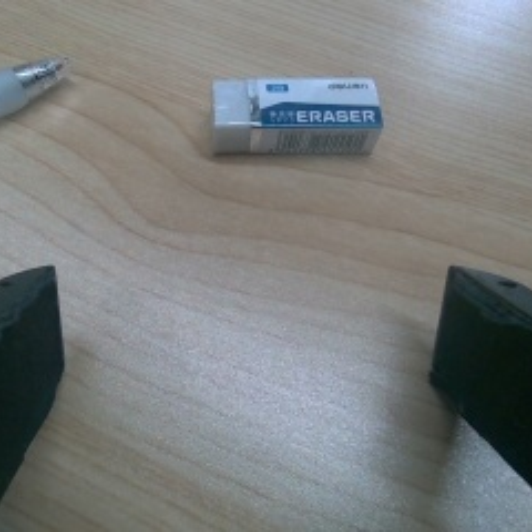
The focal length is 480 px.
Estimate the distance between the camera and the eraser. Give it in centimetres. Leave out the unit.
12.3
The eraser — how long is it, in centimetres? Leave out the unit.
4.3
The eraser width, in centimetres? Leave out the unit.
2.0
